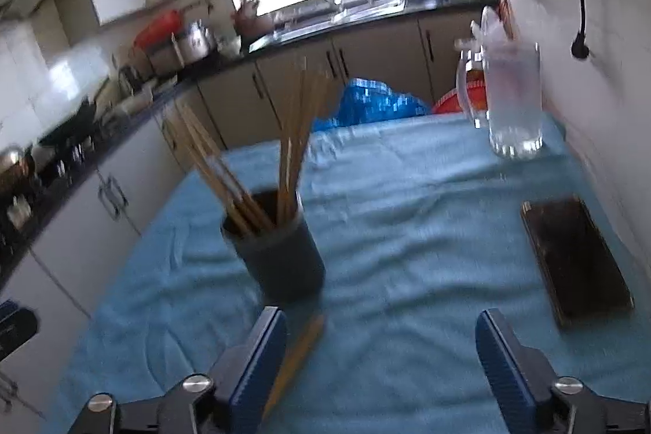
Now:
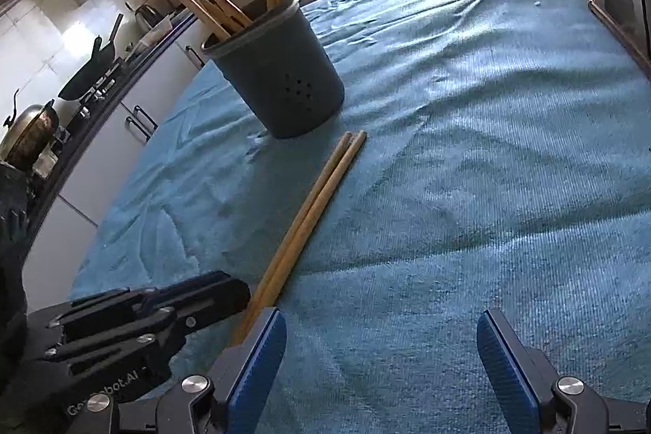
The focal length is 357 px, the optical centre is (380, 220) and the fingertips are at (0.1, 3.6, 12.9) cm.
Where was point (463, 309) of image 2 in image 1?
out of view
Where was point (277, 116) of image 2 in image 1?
[272, 287]
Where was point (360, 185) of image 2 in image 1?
[338, 361]
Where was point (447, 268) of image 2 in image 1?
[393, 426]
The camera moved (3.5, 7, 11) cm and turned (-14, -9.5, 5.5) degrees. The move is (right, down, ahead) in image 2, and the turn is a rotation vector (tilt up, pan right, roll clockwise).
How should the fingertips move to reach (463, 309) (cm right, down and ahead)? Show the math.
Match in image 1: out of view, so can't triangulate
Depth by eye ≈ 14.2 cm
Right of the camera ≈ 3.4 cm
Down from the camera ≈ 3.7 cm
Offset = (right, down, depth) - fingertips = (3.4, 3.7, 14.2) - (0.1, 3.6, 12.9) = (3.3, 0.1, 1.3) cm
If I closed now, would that point be between the fingertips? maybe
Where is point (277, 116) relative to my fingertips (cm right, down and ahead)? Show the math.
Match in image 1: (272, 287)
Lens distortion: too large to triangulate
Depth by eye ≈ 25.7 cm
Right of the camera ≈ -7.9 cm
Down from the camera ≈ -8.0 cm
Offset = (right, down, depth) - fingertips = (-7.9, -8.0, 25.7) - (0.1, 3.6, 12.9) = (-8.0, -11.6, 12.8) cm
If I closed now, would that point be between the fingertips? no
